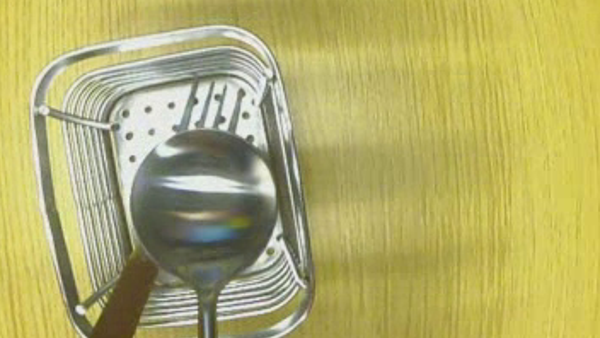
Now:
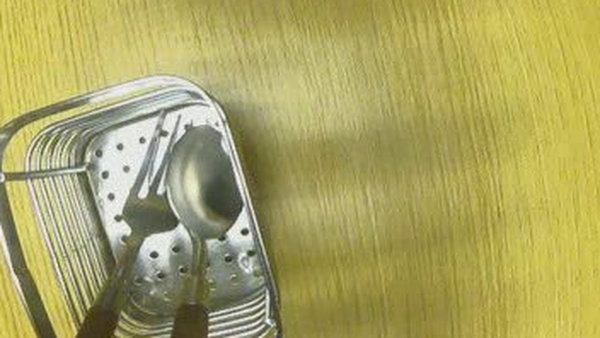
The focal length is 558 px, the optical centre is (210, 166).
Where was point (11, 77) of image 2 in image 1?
[42, 31]
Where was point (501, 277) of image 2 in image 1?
[499, 279]
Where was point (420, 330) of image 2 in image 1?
[418, 325]
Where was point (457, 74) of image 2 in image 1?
[479, 78]
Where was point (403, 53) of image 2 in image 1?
[430, 52]
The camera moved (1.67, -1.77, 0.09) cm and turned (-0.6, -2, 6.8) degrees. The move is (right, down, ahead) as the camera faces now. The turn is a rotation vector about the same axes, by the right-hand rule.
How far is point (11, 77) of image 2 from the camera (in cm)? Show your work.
Same point in image 1: (42, 31)
Lens distortion: too large to triangulate
Depth ≈ 27.2 cm
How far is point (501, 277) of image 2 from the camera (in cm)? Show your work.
Same point in image 1: (499, 279)
Lens distortion: too large to triangulate
Depth ≈ 23.5 cm
